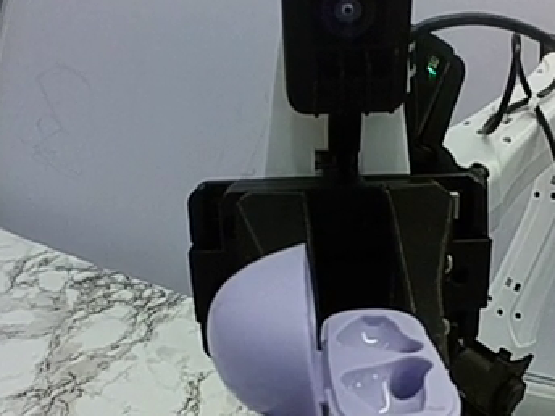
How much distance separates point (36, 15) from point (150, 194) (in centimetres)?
32.0

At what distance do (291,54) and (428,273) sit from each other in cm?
7.4

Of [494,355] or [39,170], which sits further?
[39,170]

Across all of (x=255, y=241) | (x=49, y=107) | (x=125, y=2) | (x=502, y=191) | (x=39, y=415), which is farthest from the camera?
(x=49, y=107)

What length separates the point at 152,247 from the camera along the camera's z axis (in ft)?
2.577

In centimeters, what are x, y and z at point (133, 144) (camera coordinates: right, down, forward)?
(-20.4, -8.8, 74.8)

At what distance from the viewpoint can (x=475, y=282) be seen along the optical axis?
18.7cm

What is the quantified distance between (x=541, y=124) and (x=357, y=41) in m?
0.237

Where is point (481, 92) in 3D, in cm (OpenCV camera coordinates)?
(25.5, -14.6, 64.1)

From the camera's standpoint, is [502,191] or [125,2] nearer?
[502,191]

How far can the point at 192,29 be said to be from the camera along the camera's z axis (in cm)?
68.9

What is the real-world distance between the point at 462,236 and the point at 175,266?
0.645 meters

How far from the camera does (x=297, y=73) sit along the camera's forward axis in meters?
0.158

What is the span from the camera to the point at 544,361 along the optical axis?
0.727 metres

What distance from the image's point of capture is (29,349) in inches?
20.75

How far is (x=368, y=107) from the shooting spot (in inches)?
6.49

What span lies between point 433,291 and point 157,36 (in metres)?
0.658

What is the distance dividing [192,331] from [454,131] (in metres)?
0.427

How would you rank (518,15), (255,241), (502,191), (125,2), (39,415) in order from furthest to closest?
(125,2)
(518,15)
(39,415)
(502,191)
(255,241)

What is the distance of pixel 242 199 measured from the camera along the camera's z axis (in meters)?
0.156

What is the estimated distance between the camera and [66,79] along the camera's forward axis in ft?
2.429

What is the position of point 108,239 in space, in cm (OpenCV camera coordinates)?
(-25.4, 4.7, 79.6)

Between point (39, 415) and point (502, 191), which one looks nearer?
point (502, 191)
